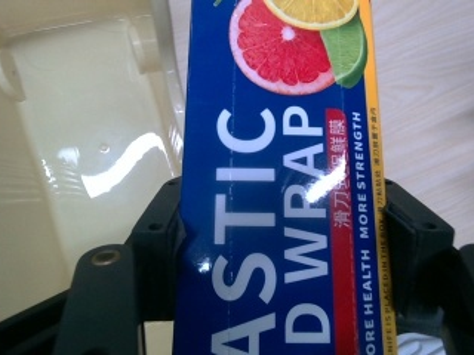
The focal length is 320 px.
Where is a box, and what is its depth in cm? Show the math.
Location: (285, 284)
Opposite edges: (182, 177), (382, 177)
Span in the image = 382 − 182 = 200 px
Actual span ≈ 5.3 cm
Depth = focal length × actual span ÷ span in the image = 320 × 5.3 ÷ 200 = 8.5 cm
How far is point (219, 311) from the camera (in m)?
0.077
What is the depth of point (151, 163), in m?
0.361
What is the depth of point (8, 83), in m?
0.319
